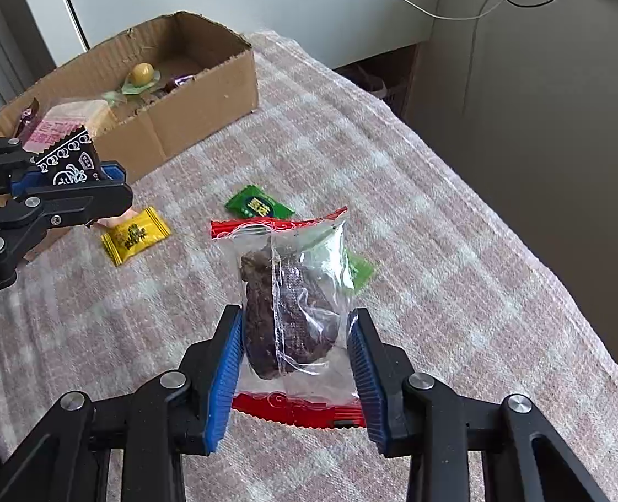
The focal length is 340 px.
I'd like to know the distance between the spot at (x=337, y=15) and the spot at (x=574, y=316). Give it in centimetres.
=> Approx. 50.4 centimetres
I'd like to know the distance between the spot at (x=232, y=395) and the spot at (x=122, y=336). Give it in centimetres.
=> Approx. 13.4 centimetres
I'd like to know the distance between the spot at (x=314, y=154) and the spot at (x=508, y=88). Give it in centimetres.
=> Approx. 48.0 centimetres
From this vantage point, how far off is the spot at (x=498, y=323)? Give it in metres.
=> Approx. 0.192 metres
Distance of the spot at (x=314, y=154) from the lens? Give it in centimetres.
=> Approx. 25.6 centimetres
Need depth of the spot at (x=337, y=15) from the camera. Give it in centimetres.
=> Approx. 43.3 centimetres
